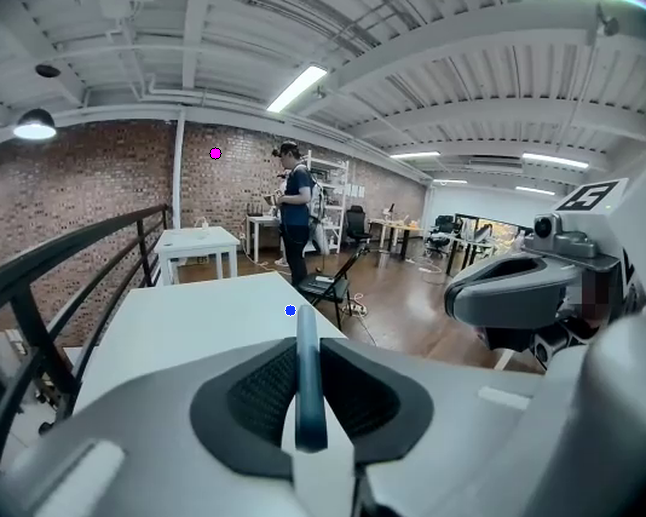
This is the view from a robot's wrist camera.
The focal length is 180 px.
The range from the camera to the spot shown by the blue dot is 0.5m.
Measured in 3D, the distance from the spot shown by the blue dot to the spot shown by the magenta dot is 3.2m.
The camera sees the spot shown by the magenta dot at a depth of 2.5m.
